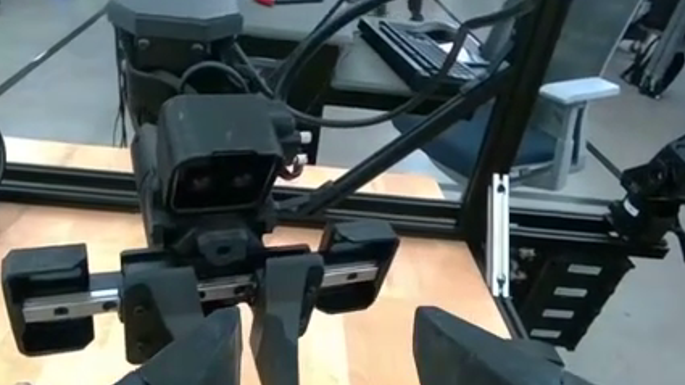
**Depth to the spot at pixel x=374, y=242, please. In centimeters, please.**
about 26.3 cm

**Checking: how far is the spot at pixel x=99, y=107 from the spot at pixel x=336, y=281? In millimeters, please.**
about 2984 mm

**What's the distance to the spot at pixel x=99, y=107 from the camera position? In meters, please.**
about 2.861 m

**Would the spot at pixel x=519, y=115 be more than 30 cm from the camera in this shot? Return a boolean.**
true

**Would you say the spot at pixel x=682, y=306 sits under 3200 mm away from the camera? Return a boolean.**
true

